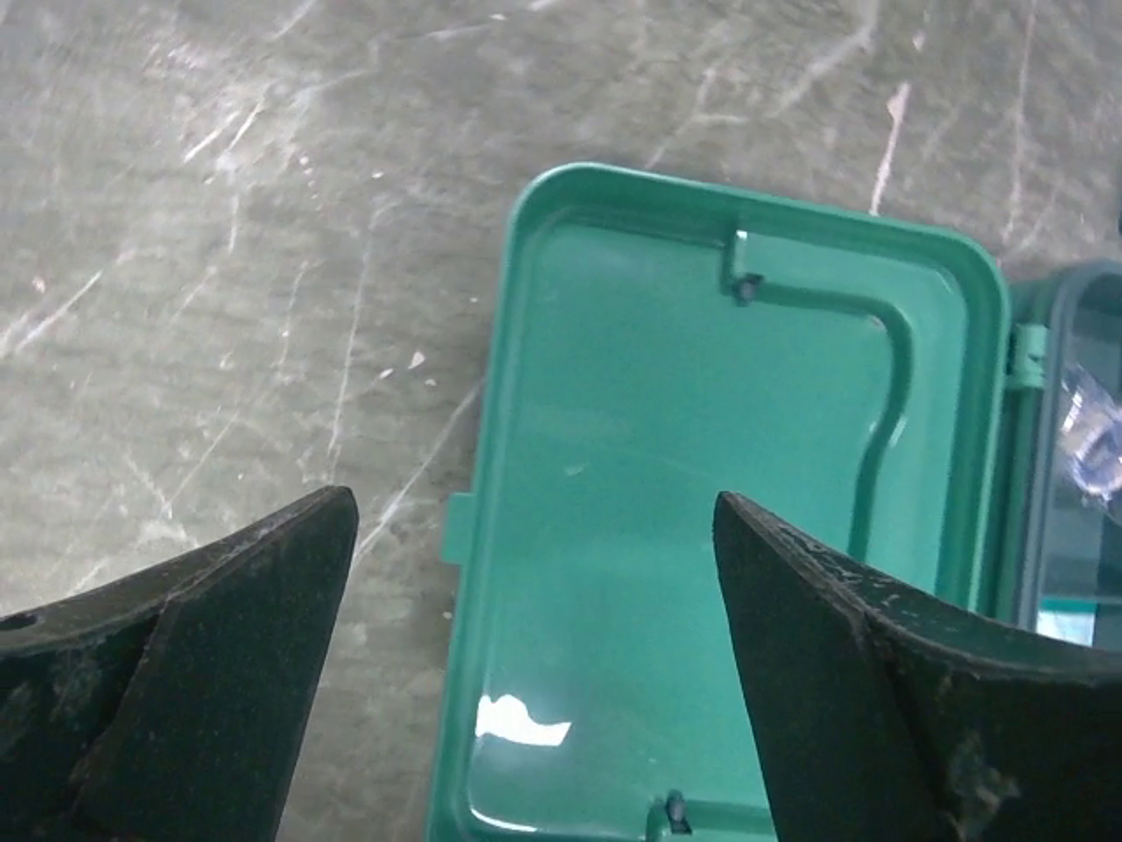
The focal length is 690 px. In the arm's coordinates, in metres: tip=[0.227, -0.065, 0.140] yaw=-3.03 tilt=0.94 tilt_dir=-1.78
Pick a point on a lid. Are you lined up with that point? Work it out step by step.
Lid: pixel (703, 341)
Spot straight below the gripper: (488, 491)
Gap right in the image ≈ 0.069 m
Gap up in the image ≈ 0.047 m
Image right, in the arm's axes = (cos(yaw), sin(yaw)) = (cos(-3.03), sin(-3.03)) = (-0.994, -0.111)
Image up, in the arm's axes = (-sin(yaw), cos(yaw)) = (0.111, -0.994)
Move = gap right × image right + gap up × image up = 0.069 × (-0.994, -0.111) + 0.047 × (0.111, -0.994) = (-0.063, -0.054) m
Target = tip + move = (0.227, -0.065) + (-0.063, -0.054) = (0.164, -0.119) m
Distance to move = √((-0.063)² + (-0.054)²) = 0.083 m
Lined up (within 0.02 m)? 0.083 ≥ 0.02, so no
